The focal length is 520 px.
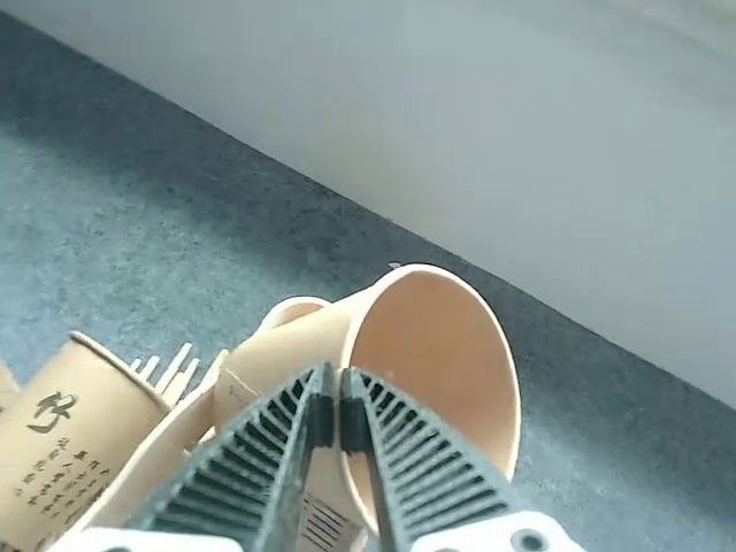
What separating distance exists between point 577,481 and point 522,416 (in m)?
0.054

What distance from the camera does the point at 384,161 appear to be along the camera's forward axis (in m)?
0.440

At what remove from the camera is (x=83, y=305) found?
0.330 meters

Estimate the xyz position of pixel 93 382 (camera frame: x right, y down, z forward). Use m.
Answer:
(-0.137, 0.050, 0.249)

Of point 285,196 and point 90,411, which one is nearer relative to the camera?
point 90,411

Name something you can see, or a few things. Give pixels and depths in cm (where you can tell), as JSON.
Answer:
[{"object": "tan paper cup", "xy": [431, 380]}, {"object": "pale wall", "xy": [460, 115], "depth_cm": 37.3}]

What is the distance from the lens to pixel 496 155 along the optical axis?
38.2 cm

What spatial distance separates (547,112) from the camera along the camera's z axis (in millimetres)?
338

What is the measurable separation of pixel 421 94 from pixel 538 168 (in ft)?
0.328

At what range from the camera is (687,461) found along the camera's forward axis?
38.8 cm

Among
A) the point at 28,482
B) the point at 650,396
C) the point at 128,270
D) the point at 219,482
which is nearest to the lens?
the point at 219,482

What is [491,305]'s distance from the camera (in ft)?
1.361

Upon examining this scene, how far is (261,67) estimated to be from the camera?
435 mm

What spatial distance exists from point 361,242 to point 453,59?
0.149 m

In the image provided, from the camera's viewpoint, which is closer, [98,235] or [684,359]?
[98,235]

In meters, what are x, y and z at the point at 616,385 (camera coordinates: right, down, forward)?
(0.184, 0.084, 0.407)

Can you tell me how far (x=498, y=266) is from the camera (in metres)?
0.455

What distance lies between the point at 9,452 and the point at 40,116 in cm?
27.8
